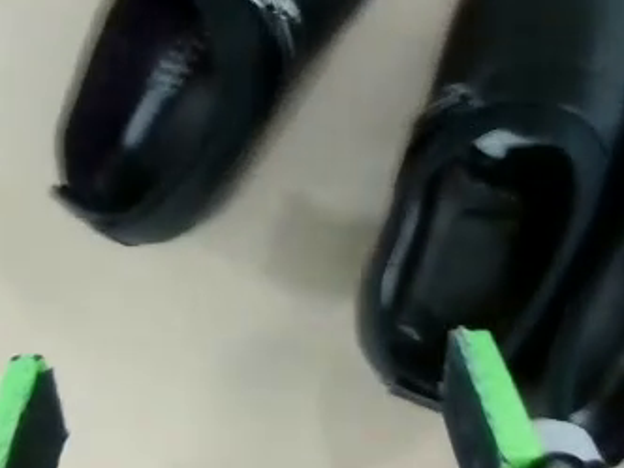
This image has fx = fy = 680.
i need the depth for pixel column 388, row 14
[A] 0.561 meters
[B] 1.674 meters
[C] 0.969 meters
[D] 0.325 meters
Answer: [D]
At what distance from the camera does pixel column 273, row 425 appear?
[A] 2.223 meters
[B] 0.362 meters
[C] 1.214 meters
[D] 0.663 meters
Answer: [B]
What's the depth of pixel column 444, row 444 in this frame?
[A] 0.348 meters
[B] 0.164 meters
Answer: [A]
What's the depth to pixel column 329, row 162?
[A] 0.222 meters
[B] 0.339 meters
Answer: [B]
What depth does the camera see pixel column 6, row 49 at?
[A] 0.362 meters
[B] 0.510 meters
Answer: [A]
How far is pixel column 55, row 25 from where the picture was taken?
[A] 0.166 meters
[B] 0.355 meters
Answer: [B]
How far is pixel column 279, row 177 from where the picture was taken?
[A] 0.344 meters
[B] 0.697 meters
[C] 1.411 meters
Answer: [A]
Give an estimate of the distance between pixel column 279, row 177 and pixel column 6, row 49.
[A] 0.181 meters
[B] 0.328 meters
[C] 0.100 meters
[D] 0.593 meters
Answer: [A]
